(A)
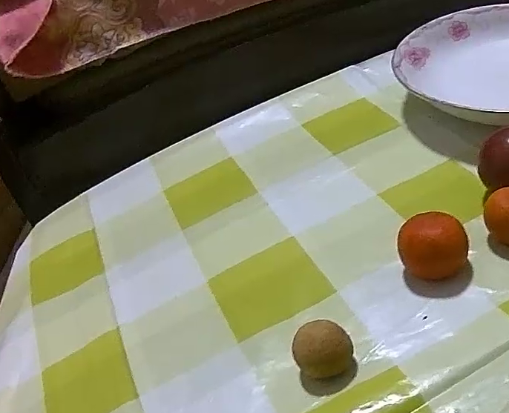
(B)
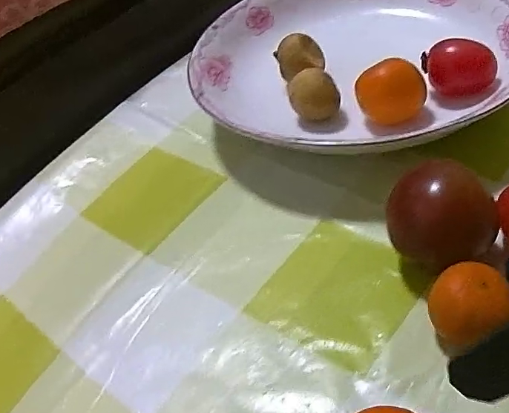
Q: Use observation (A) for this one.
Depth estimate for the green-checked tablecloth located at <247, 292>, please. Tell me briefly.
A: About 29.2 cm.
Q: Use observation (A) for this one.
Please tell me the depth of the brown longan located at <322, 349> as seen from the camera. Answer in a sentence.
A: The brown longan located at <322, 349> sits about 22.5 cm away.
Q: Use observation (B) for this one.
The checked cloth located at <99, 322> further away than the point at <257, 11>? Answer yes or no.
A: No
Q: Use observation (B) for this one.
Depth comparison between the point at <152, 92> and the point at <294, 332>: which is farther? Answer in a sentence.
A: The point at <152, 92> is farther.
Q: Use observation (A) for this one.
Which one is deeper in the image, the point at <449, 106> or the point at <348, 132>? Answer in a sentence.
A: The farther one is the point at <348, 132>.
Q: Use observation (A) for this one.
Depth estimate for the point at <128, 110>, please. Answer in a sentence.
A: I'd say 45.6 cm.
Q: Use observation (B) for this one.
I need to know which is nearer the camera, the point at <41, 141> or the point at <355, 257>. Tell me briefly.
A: Closer: the point at <355, 257>
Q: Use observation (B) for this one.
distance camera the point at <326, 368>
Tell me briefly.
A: About 18.6 cm from the camera.
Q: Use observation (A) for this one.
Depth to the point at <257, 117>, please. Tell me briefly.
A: Approximately 44.3 cm.
